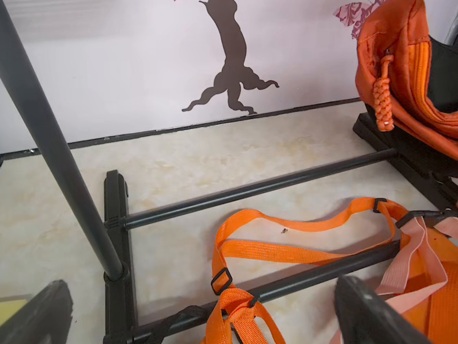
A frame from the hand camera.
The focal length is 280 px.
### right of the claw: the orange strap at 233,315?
yes

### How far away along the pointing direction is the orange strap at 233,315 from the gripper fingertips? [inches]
roughly 5.4 inches

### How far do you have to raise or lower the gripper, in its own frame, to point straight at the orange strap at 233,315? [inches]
8.8 inches down

